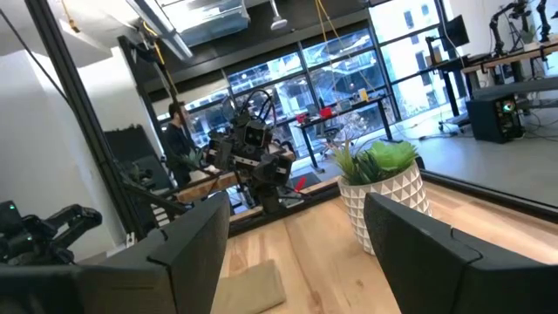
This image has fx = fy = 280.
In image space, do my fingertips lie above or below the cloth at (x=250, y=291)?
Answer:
above
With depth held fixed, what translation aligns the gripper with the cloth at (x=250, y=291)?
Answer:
2.4 in left, 13.0 in down
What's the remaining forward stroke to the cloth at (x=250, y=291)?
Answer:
10.9 in
